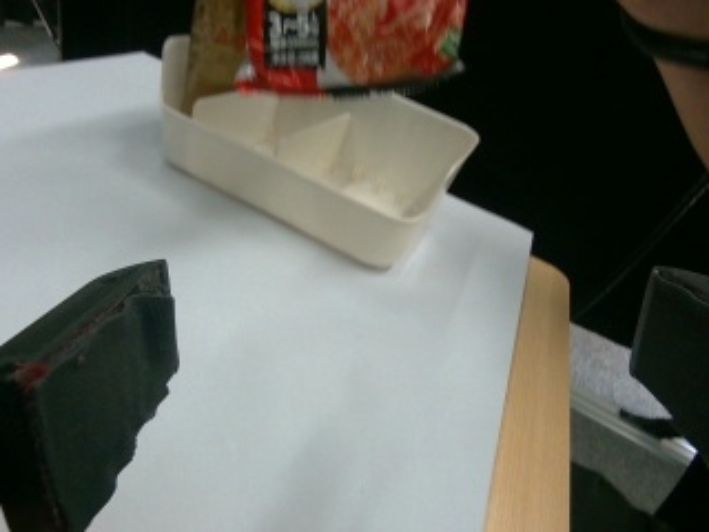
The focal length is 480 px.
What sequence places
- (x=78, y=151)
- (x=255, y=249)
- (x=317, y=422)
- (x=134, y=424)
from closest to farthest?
(x=134, y=424) → (x=317, y=422) → (x=255, y=249) → (x=78, y=151)

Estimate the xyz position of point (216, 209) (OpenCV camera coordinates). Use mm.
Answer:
(-104, -43, 364)

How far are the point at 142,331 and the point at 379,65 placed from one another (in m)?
0.253

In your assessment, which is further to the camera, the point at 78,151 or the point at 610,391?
the point at 610,391

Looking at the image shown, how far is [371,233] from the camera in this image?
34.6 cm

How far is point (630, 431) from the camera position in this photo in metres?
1.262

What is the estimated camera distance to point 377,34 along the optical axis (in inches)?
11.07

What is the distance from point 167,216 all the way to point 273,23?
0.151 m

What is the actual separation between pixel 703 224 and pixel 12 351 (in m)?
1.102

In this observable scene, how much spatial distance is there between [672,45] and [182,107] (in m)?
0.343

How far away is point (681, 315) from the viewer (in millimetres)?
77

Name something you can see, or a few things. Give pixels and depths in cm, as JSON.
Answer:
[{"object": "box", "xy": [333, 167], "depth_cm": 46.2}]

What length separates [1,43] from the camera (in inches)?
77.31

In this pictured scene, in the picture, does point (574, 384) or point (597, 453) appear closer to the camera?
point (597, 453)

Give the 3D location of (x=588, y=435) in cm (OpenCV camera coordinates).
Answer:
(59.3, 43.0, 120.8)

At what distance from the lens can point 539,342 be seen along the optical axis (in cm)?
38.0

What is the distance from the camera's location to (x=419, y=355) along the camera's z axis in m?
0.305

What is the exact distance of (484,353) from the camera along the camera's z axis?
327mm
